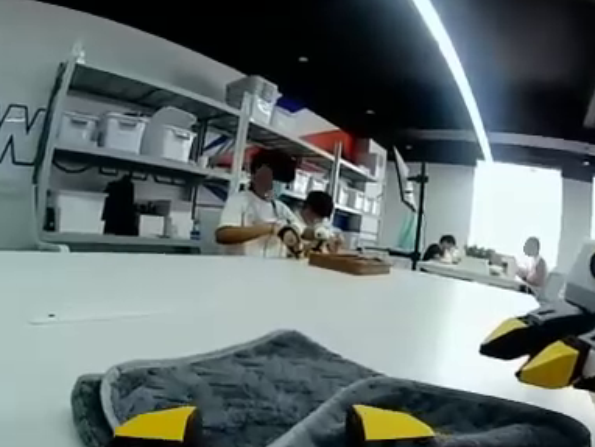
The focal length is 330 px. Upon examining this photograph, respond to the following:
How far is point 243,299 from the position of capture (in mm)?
596

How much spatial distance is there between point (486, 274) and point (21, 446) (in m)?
3.222

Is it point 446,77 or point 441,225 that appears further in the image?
point 441,225

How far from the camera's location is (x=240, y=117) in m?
2.637

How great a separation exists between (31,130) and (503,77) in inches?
181.10

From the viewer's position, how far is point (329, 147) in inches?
193.66

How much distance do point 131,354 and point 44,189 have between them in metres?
1.814

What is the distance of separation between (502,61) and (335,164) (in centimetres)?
235.3

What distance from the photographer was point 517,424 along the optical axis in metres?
0.156

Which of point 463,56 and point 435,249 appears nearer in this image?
point 463,56

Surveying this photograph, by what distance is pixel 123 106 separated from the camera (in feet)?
7.742

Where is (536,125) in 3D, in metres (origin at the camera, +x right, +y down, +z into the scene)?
(3.492, -1.540, 3.716)

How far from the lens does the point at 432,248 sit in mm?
4330

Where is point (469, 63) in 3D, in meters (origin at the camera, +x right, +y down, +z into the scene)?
(1.910, -1.815, 2.967)

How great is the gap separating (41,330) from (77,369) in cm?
10.6

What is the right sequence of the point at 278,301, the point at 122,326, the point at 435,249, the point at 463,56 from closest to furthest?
the point at 122,326
the point at 278,301
the point at 463,56
the point at 435,249

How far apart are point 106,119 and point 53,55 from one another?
96.7 cm

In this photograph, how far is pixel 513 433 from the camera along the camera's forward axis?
0.458 feet

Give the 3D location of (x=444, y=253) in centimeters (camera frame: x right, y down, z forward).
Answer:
(194.0, 34.1, 401.4)

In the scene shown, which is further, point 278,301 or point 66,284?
point 278,301

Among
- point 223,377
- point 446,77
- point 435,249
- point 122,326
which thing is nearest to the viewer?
point 223,377

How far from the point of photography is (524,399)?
10.36 inches

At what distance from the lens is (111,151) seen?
1808 millimetres
